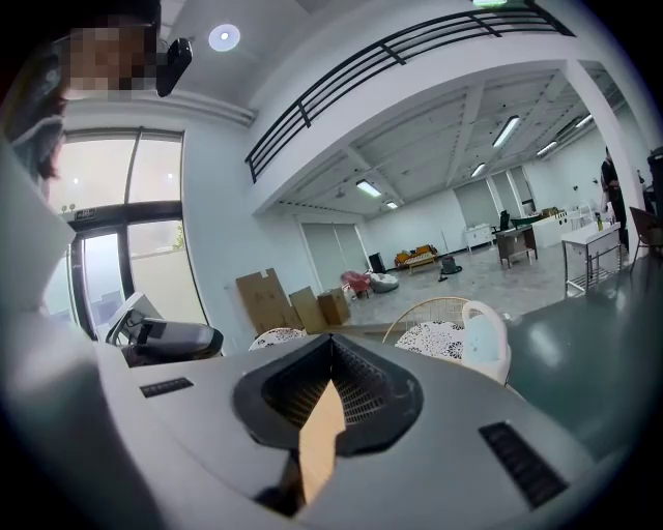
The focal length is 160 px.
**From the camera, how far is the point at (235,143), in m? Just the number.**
2.63

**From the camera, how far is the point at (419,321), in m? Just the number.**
2.11

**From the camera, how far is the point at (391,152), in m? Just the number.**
2.37

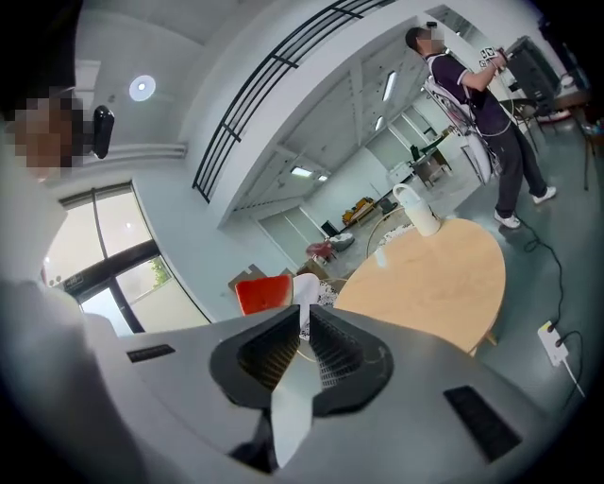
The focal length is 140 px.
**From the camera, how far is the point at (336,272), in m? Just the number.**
3.55

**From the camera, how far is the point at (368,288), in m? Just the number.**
0.48

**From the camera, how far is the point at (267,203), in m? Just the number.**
4.65

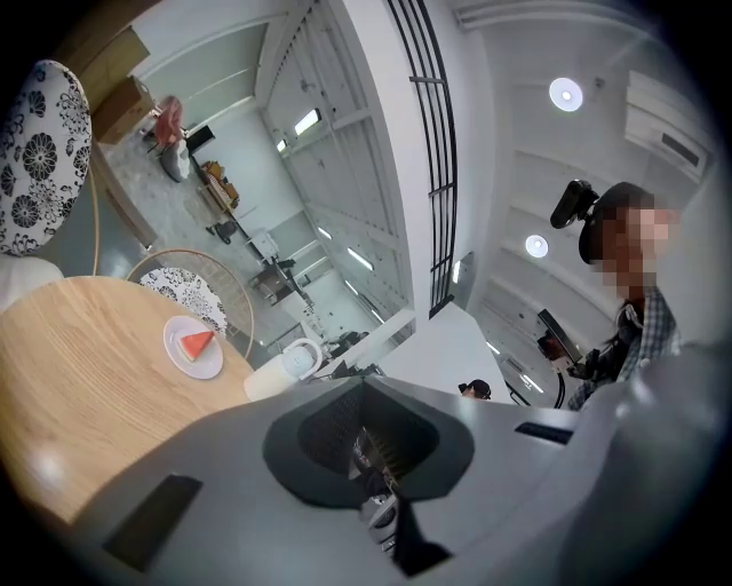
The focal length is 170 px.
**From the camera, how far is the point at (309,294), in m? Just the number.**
5.89

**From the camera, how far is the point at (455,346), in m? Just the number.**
3.48

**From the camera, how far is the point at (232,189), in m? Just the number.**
4.15

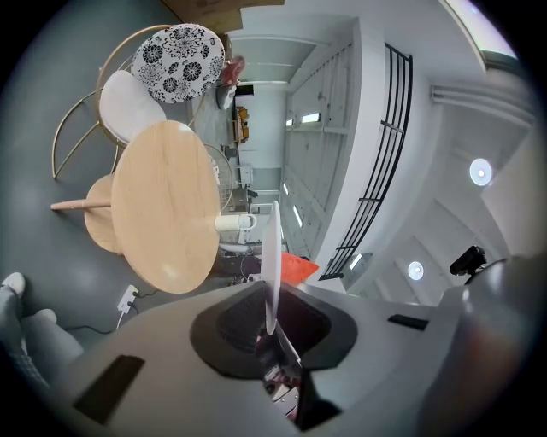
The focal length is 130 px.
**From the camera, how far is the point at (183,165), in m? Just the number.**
0.35

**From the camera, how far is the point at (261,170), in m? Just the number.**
6.67

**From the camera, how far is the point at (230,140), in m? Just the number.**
4.68

